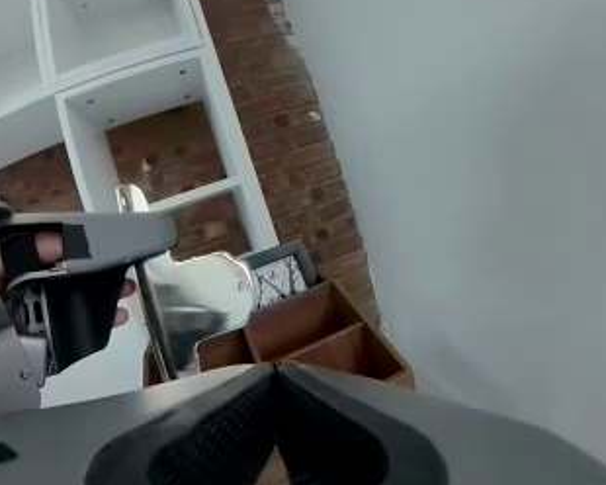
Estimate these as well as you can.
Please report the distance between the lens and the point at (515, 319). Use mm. roughly 487 millimeters
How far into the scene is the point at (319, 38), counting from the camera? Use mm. roughly 691 millimeters
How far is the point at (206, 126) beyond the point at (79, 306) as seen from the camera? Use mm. roughly 584 millimeters
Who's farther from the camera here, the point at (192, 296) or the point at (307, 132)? the point at (307, 132)
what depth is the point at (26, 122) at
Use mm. roughly 411 millimeters
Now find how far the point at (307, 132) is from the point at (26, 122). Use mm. roughly 715 millimeters
